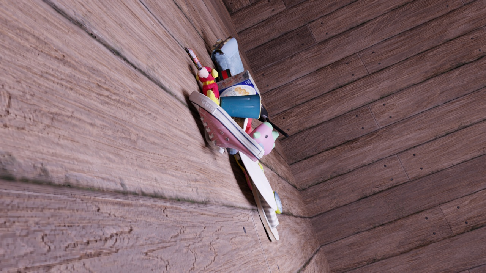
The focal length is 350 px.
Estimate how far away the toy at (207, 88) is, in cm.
105.0
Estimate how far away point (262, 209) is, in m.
1.150
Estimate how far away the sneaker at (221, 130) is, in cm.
88.0
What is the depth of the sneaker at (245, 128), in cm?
110.1
